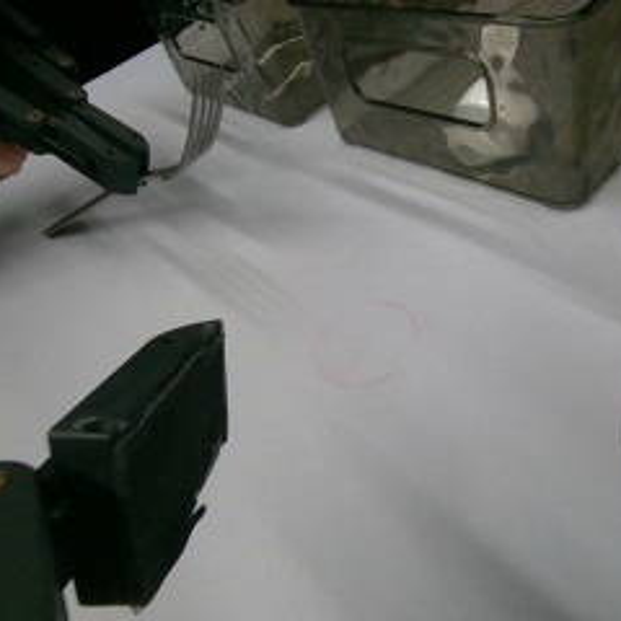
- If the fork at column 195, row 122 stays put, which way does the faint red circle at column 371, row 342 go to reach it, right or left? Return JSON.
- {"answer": "left"}
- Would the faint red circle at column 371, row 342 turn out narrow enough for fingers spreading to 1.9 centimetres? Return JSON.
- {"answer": false}
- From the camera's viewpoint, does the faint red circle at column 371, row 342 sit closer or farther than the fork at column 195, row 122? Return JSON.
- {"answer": "closer"}
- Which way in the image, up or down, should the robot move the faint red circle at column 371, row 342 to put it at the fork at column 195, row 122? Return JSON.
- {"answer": "up"}
